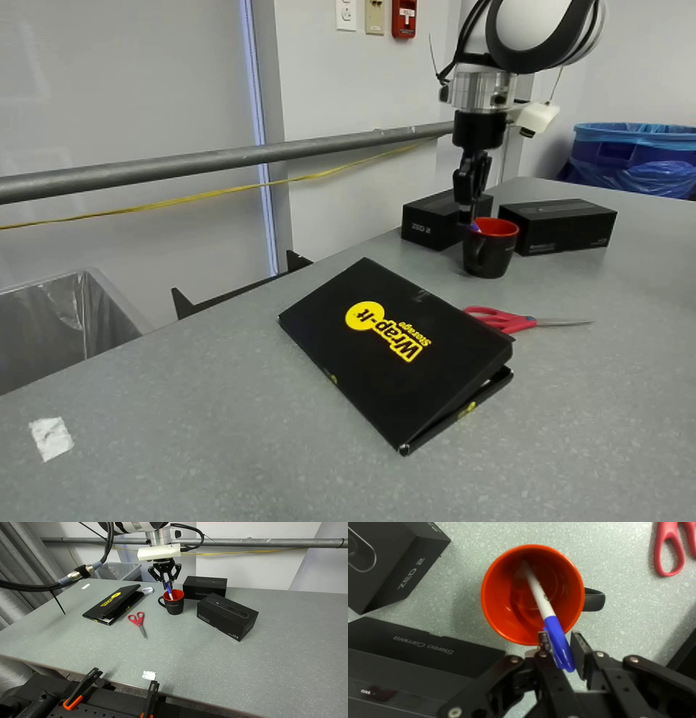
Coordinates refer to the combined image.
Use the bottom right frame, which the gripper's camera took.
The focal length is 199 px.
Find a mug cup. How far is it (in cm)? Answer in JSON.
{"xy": [500, 601], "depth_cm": 20.9}
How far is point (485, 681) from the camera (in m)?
0.100
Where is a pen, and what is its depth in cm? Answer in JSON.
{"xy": [542, 601], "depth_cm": 18.6}
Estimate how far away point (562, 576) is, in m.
0.216
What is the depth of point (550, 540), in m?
0.235
